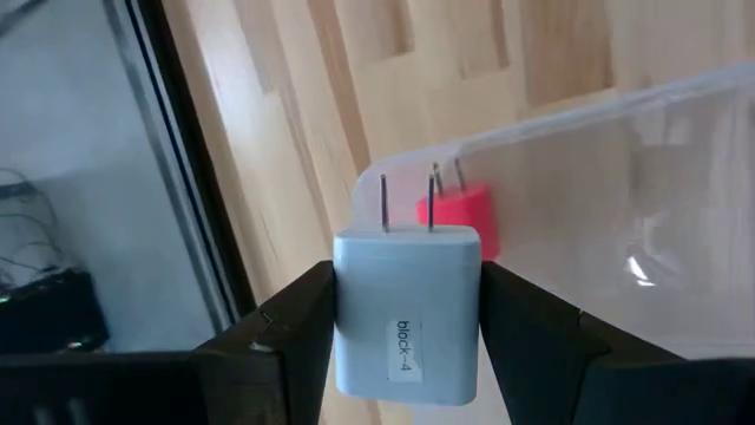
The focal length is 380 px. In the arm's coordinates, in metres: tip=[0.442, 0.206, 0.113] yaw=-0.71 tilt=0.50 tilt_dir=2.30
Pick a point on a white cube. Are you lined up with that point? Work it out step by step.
White cube: pixel (408, 309)
Spot straight below the gripper: (415, 282)
Error right in the picture ≈ 0.005 m
Error up in the picture ≈ 0.000 m
Picture right, in the arm's axes = (cos(yaw), sin(yaw)) = (cos(-0.71), sin(-0.71)) = (0.758, -0.652)
Picture up, in the arm's axes = (-sin(yaw), cos(yaw)) = (0.652, 0.758)
Move = error right × picture right + error up × picture up = 0.005 × (0.758, -0.652) + 0.000 × (0.652, 0.758) = (0.004, -0.003) m
Target = tip + move = (0.442, 0.206) + (0.004, -0.003) = (0.446, 0.203) m
Distance to move = √(0.004² + (-0.003)²) = 0.005 m
Lined up (within 0.02 m)? 0.005 < 0.02, so yes
